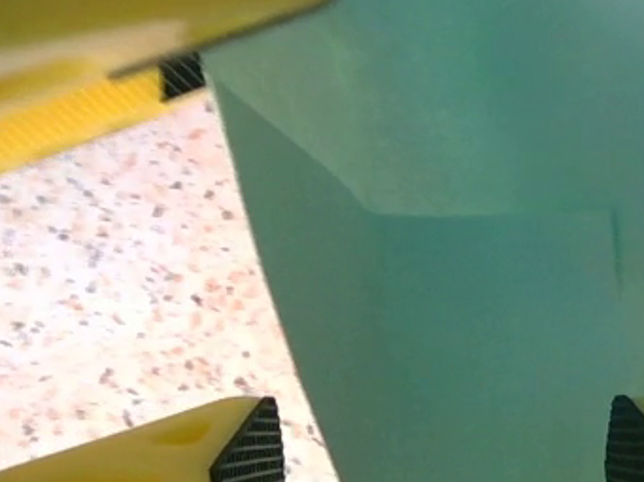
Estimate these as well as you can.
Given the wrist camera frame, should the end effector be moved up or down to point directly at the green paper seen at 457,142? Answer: Camera frame says up.
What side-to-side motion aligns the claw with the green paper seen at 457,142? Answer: Maybe 0.1 inches right.
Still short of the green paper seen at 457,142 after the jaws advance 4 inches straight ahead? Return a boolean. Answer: false
